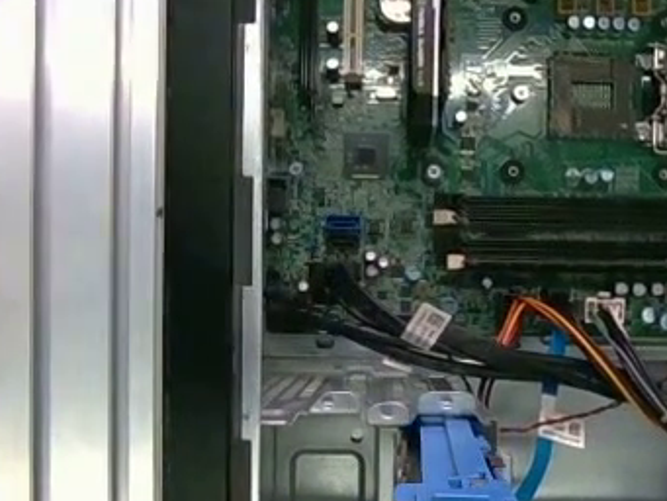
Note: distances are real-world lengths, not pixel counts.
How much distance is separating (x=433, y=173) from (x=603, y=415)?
15.2 centimetres

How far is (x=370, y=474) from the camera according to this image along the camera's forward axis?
1.263 feet

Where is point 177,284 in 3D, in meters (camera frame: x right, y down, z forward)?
(-0.043, 0.010, 0.223)

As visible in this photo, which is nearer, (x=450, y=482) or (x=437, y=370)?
(x=450, y=482)

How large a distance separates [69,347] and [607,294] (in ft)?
0.869

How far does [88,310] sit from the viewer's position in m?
0.401

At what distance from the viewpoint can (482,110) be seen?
0.378m

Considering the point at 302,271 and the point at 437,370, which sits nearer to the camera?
the point at 437,370

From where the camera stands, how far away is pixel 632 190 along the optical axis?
1.218 feet

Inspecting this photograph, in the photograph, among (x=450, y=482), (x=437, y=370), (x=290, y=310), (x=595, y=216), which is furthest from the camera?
(x=595, y=216)

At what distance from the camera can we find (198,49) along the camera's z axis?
0.743ft

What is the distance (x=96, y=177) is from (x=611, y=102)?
0.258 m

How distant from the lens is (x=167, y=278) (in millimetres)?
223

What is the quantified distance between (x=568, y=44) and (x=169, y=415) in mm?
269

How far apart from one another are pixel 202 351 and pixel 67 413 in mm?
209

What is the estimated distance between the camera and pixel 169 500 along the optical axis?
21.9 cm

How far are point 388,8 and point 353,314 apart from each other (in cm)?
15.1

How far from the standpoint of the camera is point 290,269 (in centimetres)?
37.7

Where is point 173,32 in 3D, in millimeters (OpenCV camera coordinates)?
(-44, -61, 227)

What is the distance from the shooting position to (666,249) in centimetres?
36.1

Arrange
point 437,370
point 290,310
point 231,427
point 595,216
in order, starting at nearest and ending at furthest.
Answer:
point 231,427
point 437,370
point 290,310
point 595,216

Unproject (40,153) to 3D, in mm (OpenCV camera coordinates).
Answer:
(-146, -48, 408)
